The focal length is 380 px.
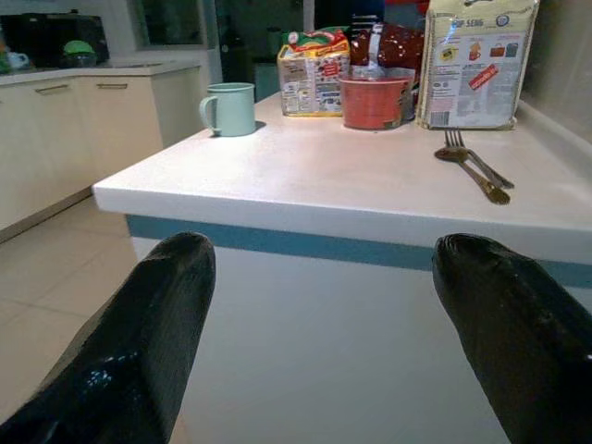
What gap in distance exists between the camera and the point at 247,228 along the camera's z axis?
0.432 metres

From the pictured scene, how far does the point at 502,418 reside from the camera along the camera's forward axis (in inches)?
2.93

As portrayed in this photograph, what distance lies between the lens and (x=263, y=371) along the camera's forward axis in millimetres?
543

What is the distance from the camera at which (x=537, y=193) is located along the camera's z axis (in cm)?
38.8

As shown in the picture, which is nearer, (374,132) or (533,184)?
(533,184)

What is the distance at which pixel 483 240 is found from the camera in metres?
0.090

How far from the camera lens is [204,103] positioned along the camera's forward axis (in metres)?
0.605

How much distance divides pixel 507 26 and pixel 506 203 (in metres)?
0.339

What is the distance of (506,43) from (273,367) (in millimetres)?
585

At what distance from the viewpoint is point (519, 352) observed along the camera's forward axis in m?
0.067

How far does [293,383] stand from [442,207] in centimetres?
33.2

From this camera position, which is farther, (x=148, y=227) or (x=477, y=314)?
(x=148, y=227)

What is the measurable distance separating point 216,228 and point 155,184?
0.091 meters

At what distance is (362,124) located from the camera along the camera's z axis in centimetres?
64.7

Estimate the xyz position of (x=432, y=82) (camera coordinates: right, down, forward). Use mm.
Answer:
(219, -220, 606)

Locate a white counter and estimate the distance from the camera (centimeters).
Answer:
[351,184], 42.8 centimeters

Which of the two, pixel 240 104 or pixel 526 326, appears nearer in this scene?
pixel 526 326

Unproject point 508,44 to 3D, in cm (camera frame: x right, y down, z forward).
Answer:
(31.4, -26.0, 55.8)
